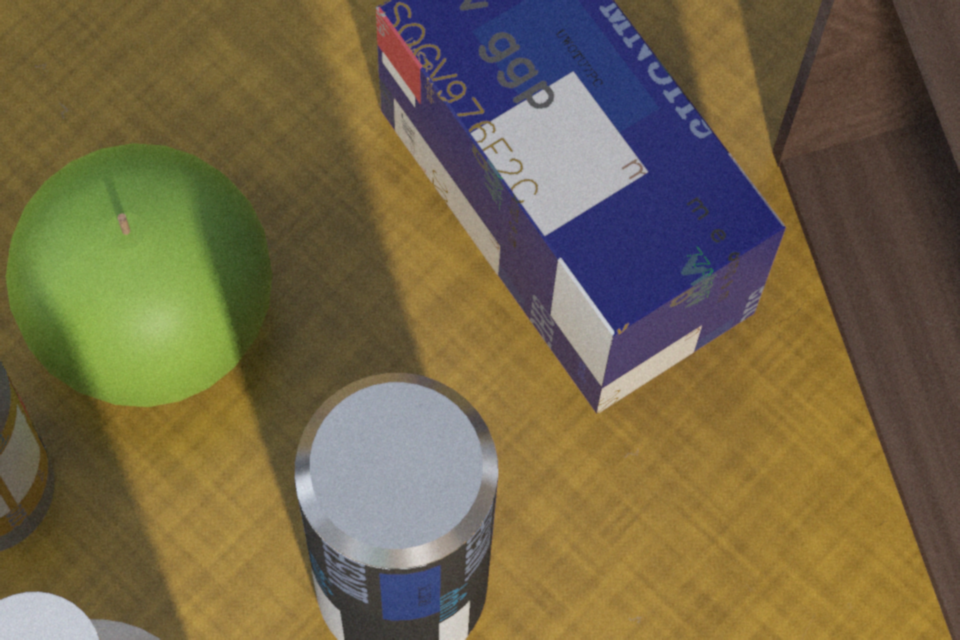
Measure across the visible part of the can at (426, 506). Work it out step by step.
Physical span ≈ 5.0 cm
Edge pixels: (300, 506), (494, 506)
Span in the image = 494 − 300 = 194 px
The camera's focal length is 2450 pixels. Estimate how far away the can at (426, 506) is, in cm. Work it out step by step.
Distance from the camera = focal length × physical span ÷ span in the image = 2450 × 5.0 ÷ 194 = 63.1 cm
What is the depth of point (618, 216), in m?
0.722
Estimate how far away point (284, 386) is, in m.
0.783
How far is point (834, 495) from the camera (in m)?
0.775
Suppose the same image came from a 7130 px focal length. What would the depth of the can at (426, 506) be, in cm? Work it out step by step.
Distance from the camera = focal length × physical span ÷ span in the image = 7130 × 5.0 ÷ 194 = 183.8 cm
